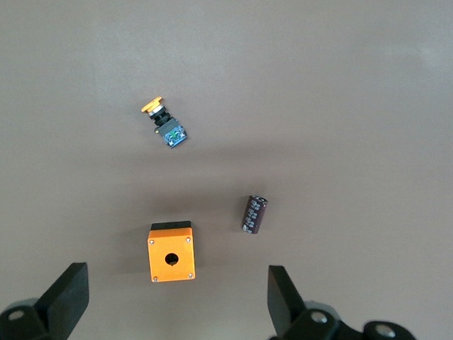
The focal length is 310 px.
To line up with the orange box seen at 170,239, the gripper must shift left.
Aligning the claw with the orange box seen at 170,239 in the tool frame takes 1.4 inches left and 4.1 inches down.
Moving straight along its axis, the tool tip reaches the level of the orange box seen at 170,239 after 12.7 inches.
